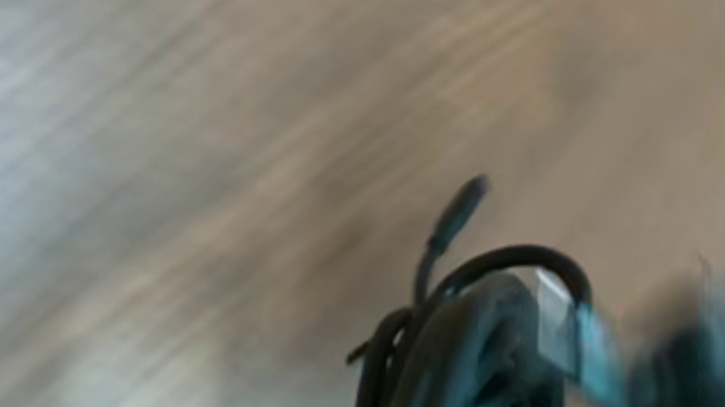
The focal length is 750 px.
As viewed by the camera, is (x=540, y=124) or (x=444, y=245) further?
(x=540, y=124)

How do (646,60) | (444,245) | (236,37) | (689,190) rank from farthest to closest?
(689,190), (646,60), (444,245), (236,37)

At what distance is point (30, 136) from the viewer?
0.206m

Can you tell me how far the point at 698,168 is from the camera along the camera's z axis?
0.443 metres

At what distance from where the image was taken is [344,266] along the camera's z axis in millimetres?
271

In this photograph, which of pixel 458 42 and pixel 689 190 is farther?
pixel 689 190

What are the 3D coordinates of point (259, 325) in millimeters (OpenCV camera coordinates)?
(-34, 41, 248)

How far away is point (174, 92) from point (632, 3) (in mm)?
271

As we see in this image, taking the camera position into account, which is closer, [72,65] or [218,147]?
[72,65]

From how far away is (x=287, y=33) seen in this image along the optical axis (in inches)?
10.13

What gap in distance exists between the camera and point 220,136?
0.790 feet

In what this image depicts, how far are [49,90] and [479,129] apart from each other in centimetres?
17.3

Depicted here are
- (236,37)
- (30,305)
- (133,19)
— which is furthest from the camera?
(236,37)

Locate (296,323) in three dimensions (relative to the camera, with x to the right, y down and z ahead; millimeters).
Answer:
(-23, 42, 258)

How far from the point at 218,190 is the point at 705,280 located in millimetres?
335

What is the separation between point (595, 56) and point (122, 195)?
253mm

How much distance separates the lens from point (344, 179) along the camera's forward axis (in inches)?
10.70

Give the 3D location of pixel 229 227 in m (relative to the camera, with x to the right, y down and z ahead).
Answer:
(-0.042, 0.008, 0.242)

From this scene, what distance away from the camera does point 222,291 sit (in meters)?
0.240

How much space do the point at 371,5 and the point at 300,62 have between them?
0.041 m

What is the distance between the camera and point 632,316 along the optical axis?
1.292 ft

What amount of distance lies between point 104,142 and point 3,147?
27 millimetres

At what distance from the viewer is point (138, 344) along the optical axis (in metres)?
0.222
